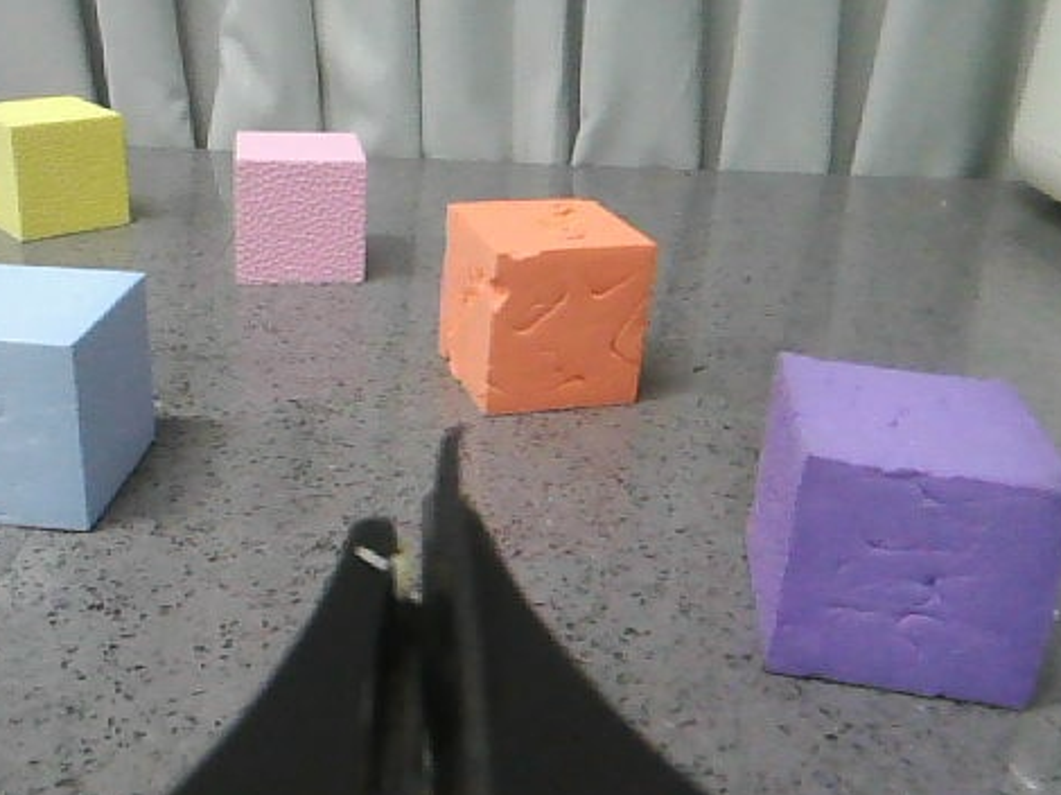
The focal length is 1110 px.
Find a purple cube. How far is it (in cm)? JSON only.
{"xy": [913, 518], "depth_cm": 24.9}
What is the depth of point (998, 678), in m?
0.26
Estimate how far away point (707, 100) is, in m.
0.76
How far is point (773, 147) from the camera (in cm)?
75.5
